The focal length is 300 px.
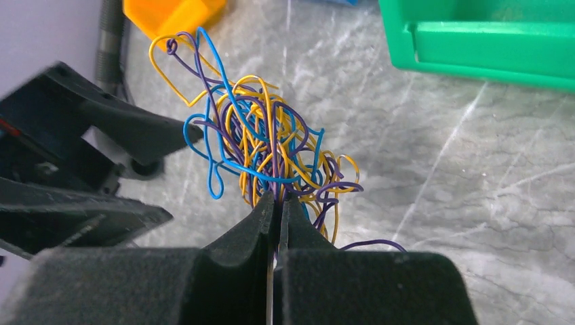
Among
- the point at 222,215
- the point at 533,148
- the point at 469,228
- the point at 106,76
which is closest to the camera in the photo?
the point at 533,148

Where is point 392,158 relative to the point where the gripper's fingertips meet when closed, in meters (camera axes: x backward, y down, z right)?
(-0.052, -0.021, 0.074)

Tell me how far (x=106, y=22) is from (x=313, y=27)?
20.36 inches

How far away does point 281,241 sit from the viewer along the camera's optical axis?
8.3cm

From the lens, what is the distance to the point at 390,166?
20.2 cm

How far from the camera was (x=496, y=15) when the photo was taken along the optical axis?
6.25 inches

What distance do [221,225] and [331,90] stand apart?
0.693ft

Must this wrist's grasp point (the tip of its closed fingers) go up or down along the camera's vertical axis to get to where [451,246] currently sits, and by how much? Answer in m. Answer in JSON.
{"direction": "down", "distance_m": 0.033}

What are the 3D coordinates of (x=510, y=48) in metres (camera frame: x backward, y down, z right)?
(-0.121, -0.047, 0.091)

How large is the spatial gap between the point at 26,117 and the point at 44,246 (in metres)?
0.09

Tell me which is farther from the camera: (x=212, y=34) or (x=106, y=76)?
(x=106, y=76)

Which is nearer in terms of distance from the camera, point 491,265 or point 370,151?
point 491,265

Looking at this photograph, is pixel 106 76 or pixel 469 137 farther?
pixel 106 76

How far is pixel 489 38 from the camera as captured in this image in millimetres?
124

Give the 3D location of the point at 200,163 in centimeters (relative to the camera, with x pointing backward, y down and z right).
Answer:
(-38.7, 0.3, -12.2)

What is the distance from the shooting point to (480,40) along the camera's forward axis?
0.13m

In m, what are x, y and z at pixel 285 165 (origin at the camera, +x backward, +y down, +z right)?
(-0.142, 0.002, -0.004)

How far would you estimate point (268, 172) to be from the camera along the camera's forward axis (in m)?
0.15

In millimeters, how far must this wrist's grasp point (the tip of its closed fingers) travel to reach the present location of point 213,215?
240

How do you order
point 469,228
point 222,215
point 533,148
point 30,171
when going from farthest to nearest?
1. point 222,215
2. point 30,171
3. point 469,228
4. point 533,148

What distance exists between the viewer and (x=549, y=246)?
0.470 ft

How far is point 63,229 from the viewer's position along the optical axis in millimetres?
184

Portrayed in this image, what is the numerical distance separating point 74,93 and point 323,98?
190mm

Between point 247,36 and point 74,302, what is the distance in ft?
1.07

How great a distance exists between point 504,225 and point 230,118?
6.26 inches

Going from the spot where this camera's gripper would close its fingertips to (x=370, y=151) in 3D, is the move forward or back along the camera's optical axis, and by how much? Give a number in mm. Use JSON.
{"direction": "forward", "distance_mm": 64}

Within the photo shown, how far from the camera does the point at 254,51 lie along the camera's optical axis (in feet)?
1.01
